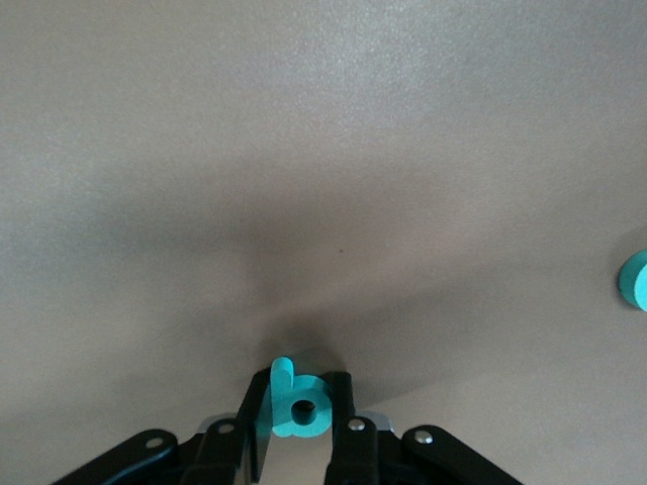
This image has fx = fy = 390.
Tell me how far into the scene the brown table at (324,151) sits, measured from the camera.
5.1 inches
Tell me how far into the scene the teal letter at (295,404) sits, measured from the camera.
6.0 inches
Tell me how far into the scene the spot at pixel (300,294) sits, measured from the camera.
5.7 inches
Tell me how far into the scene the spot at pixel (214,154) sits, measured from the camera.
5.1 inches
